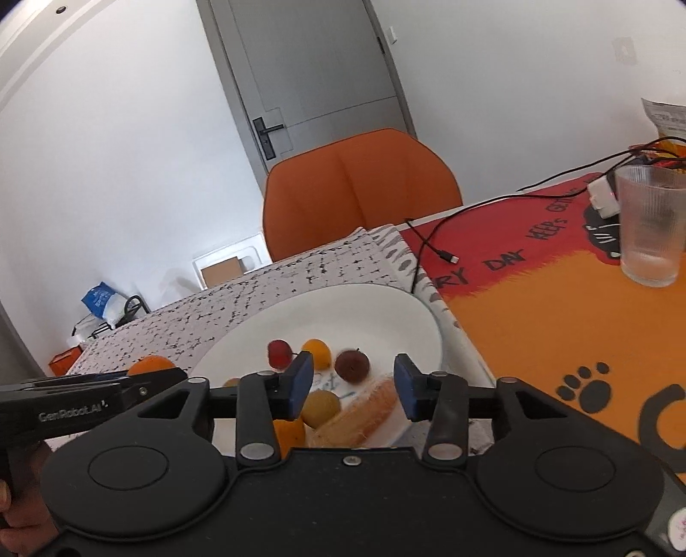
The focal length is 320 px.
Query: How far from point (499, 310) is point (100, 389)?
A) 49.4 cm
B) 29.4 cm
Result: B
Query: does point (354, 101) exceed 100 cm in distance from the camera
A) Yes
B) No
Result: A
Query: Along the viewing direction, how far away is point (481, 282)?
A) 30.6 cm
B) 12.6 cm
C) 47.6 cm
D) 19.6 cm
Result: A
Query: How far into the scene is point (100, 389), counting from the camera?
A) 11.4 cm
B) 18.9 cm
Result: A
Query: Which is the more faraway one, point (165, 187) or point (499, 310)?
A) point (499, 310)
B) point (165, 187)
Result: B
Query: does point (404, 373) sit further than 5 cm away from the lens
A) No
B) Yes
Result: B
